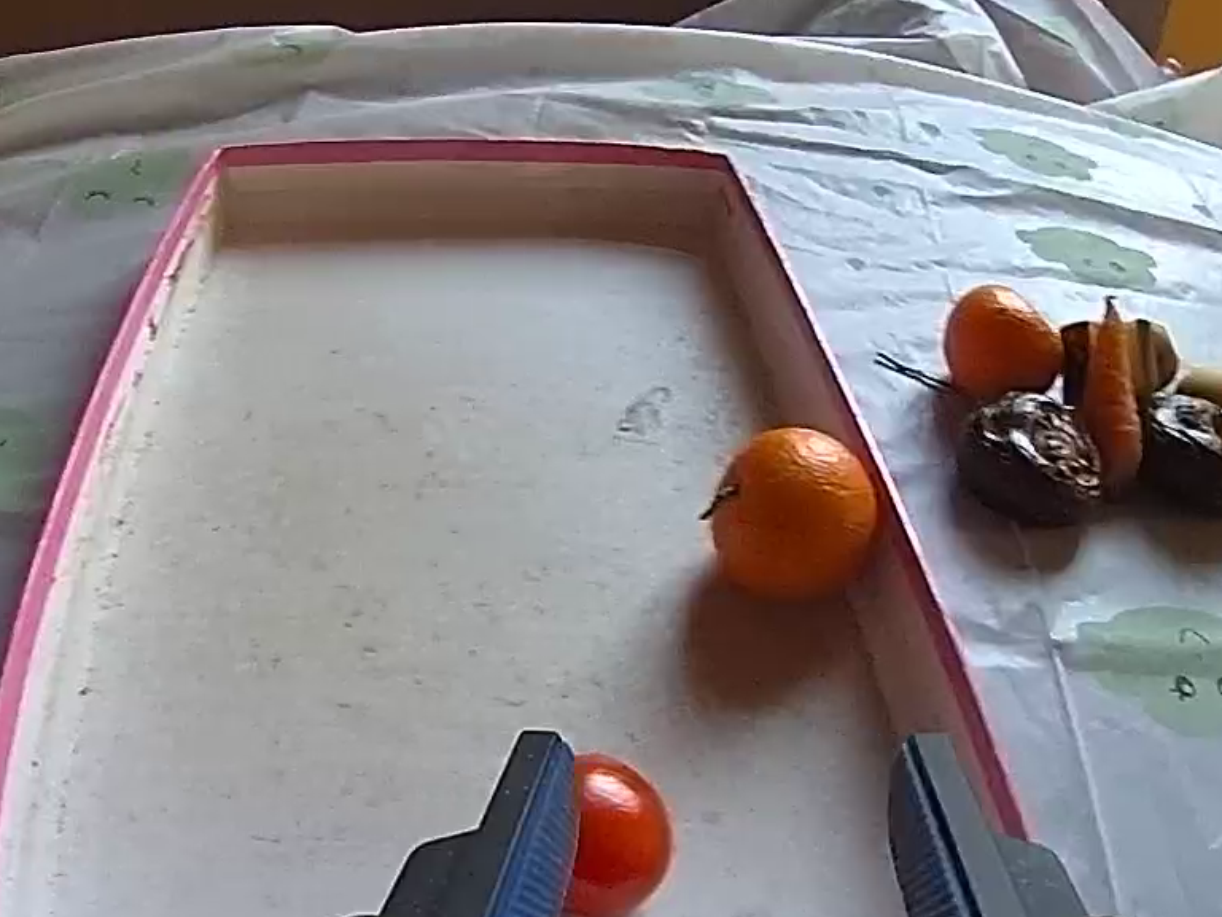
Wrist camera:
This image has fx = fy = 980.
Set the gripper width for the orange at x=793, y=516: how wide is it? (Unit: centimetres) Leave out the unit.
3.6

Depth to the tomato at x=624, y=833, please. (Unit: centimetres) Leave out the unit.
15.8

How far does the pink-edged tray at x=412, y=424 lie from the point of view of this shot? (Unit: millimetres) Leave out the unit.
253

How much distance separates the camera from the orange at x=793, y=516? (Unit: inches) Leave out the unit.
8.3

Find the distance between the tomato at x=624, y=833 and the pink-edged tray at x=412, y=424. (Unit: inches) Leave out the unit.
5.5

